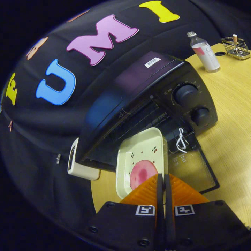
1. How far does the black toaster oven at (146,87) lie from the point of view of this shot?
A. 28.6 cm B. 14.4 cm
B
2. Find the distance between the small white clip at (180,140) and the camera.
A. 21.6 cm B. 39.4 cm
A
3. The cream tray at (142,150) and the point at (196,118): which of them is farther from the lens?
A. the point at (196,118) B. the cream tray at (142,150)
B
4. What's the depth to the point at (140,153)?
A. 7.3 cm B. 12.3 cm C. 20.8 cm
C
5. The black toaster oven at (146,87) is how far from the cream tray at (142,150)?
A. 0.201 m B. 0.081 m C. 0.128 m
C
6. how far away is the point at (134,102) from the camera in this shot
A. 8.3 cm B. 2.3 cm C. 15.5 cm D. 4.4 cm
C
